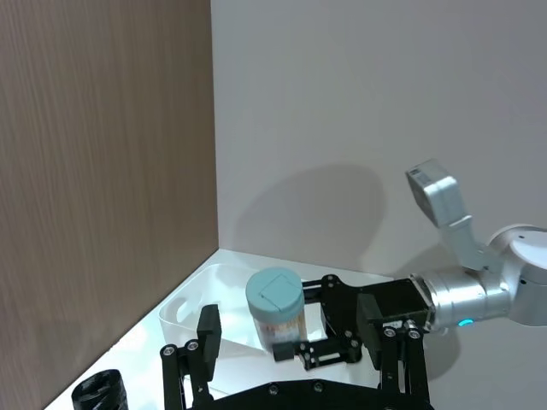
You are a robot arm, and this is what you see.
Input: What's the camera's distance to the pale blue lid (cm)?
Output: The range from the camera to the pale blue lid is 29.5 cm.
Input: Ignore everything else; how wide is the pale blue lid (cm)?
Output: For the pale blue lid, the width is 4.8 cm.
